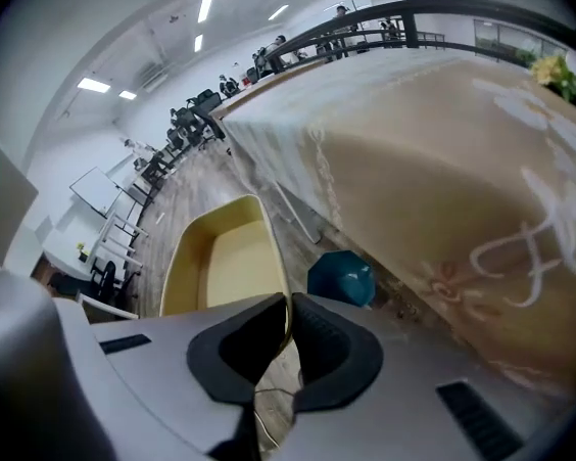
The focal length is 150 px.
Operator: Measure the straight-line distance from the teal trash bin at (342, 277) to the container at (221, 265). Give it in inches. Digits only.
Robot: 22.0
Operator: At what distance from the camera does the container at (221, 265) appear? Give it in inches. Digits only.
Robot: 6.7
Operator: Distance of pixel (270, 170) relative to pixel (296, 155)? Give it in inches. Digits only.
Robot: 7.1
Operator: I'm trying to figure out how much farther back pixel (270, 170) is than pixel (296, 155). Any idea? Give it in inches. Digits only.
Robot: 6.6
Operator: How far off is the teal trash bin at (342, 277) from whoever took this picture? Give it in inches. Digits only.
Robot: 24.1
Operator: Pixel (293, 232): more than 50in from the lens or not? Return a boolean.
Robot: False
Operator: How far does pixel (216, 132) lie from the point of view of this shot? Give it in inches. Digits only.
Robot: 79.1
